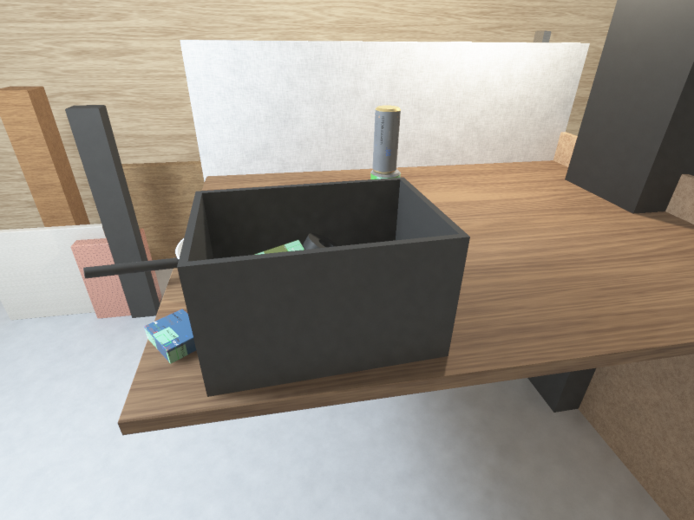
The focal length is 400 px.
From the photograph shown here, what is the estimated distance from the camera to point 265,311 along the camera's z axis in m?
0.534

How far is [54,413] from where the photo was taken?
159.6 cm

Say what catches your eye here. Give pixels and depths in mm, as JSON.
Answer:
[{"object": "box", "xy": [172, 335], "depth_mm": 655}, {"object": "can", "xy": [386, 139], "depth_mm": 835}]

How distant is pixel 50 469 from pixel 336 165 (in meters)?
1.473

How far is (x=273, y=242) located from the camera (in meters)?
0.761

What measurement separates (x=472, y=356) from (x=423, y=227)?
22.8 cm

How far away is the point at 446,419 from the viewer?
5.238ft

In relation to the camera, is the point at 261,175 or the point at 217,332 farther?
the point at 261,175

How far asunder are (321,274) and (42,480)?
149.3cm

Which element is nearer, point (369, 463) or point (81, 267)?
point (369, 463)

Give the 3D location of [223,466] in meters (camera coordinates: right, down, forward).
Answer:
(-0.435, 0.728, 1.413)

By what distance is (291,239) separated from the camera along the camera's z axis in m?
0.767

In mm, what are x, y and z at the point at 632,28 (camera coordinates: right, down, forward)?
(811, -659, 1140)

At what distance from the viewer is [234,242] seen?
0.743 meters

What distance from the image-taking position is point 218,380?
57.3cm

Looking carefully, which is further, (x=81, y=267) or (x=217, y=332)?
(x=81, y=267)

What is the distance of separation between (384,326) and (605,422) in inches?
54.59

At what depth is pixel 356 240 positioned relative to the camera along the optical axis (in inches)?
31.58
